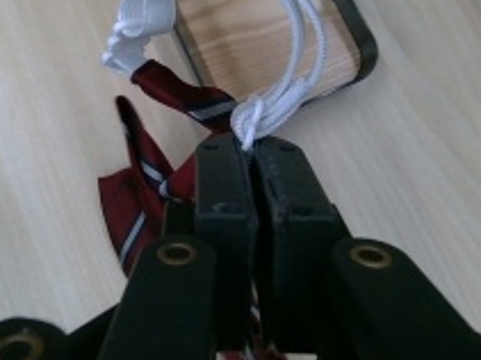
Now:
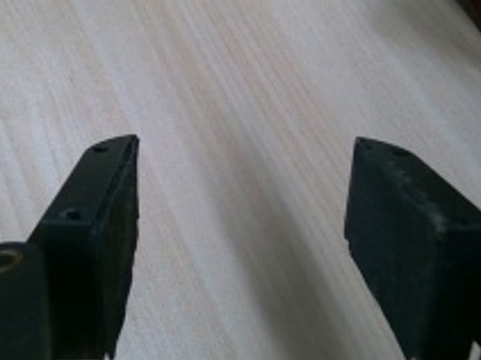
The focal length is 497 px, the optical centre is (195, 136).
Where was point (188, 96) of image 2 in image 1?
[63, 216]
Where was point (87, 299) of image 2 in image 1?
on the gripper
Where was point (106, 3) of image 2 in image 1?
[16, 151]
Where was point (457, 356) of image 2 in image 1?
on the gripper
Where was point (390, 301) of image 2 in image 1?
on the gripper
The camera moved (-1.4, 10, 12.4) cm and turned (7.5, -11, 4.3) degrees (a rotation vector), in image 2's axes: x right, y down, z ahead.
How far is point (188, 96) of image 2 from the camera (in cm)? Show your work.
Match in image 1: (63, 216)
Lens distortion: small
With the camera's turn undone = (63, 216) rotated by (-7.5, 11, -4.3) degrees = (168, 287)
Disparity in y = 287 - 96 = 191 px
Pixels from centre = 287 - 136 = 151 px
Depth = (focal length * move down - pixels from centre * move ahead) / disparity = (497 * 10 - 151 * 12.4) / 191 = (4970 - 1872.4) / 191 = 3097.6 / 191 = 16.2 cm
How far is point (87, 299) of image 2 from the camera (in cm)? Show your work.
Match in image 1: it moves with the camera, so can't triangulate
Depth: about 7.2 cm
